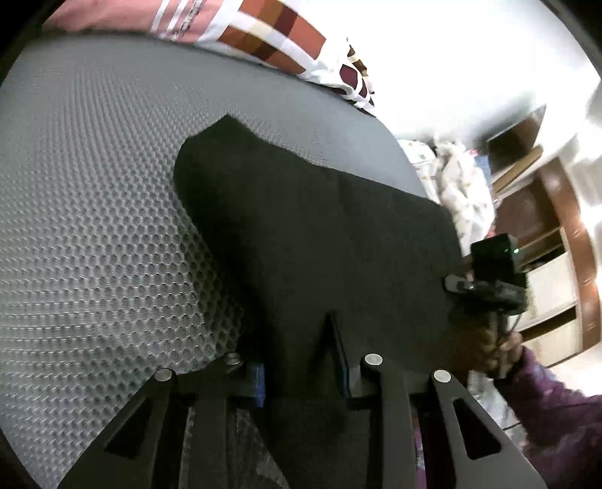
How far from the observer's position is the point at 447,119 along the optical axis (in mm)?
788

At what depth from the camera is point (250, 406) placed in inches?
2.37

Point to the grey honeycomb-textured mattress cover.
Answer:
[94,226]

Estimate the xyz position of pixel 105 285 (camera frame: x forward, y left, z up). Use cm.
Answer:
(7.9, 9.2, -1.5)

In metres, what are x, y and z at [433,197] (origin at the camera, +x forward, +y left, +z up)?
(0.799, -0.527, 0.226)

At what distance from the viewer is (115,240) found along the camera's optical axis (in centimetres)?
8.9

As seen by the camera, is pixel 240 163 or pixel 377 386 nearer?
pixel 377 386

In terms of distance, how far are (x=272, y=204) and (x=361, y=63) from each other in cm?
62.8

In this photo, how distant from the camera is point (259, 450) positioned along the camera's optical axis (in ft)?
0.270

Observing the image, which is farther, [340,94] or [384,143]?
[384,143]

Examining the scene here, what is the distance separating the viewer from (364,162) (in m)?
0.337

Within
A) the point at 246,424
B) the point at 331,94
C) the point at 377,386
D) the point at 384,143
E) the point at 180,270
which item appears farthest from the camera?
the point at 384,143

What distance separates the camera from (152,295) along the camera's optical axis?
0.310ft

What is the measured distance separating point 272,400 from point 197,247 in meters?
0.088

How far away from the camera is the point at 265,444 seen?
8.2 cm

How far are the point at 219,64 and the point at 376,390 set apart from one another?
0.347m

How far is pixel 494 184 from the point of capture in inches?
71.40

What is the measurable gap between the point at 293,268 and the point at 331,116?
1.115 feet
